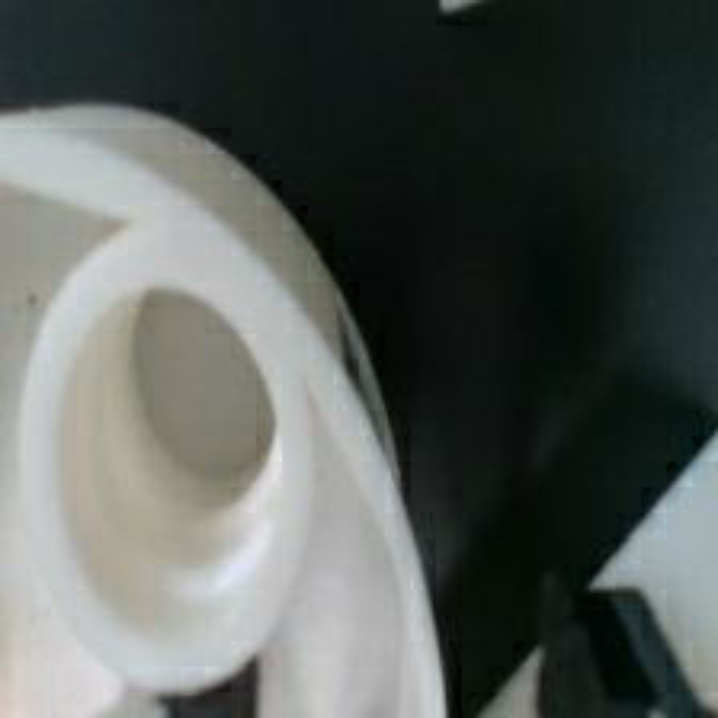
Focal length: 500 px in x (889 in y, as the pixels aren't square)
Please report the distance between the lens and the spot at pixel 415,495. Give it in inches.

About 3.8 inches.

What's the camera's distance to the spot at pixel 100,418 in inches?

About 2.9 inches.

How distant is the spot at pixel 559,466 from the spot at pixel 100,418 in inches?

About 3.2 inches.

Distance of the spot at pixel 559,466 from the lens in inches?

About 3.9 inches.

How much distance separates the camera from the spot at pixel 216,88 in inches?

About 3.2 inches.

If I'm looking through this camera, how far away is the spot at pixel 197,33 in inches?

About 3.1 inches.

